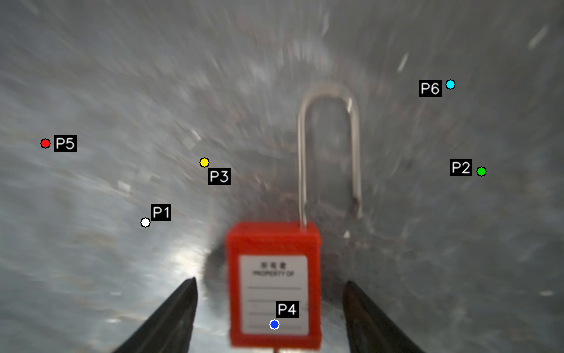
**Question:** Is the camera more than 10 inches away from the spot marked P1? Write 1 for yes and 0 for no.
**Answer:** 0

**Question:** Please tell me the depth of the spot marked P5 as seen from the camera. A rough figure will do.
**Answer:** The depth of the spot marked P5 is 4 inches.

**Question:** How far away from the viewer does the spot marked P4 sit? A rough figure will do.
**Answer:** From the lens, the spot marked P4 is about 3 inches away.

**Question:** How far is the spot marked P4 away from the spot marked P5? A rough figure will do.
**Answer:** The straight-line distance between the spot marked P4 and the spot marked P5 is 6 inches.

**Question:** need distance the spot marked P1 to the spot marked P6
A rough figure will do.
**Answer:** The spot marked P1 and the spot marked P6 are 6 inches apart.

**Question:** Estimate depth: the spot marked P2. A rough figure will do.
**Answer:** In this image, the depth of the spot marked P2 is roughly 4 inches.

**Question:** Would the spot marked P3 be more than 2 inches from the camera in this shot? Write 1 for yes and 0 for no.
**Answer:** 1

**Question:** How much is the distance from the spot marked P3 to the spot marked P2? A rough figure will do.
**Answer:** As the crow flies, the spot marked P3 to the spot marked P2 is 5 inches.

